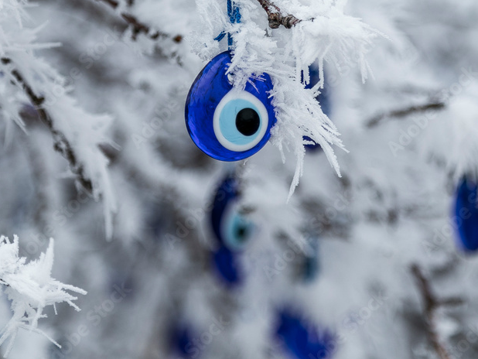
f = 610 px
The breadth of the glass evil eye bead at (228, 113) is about 0.044 m.
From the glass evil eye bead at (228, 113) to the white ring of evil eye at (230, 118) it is 0.003 m.
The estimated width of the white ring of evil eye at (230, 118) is 0.028 m.
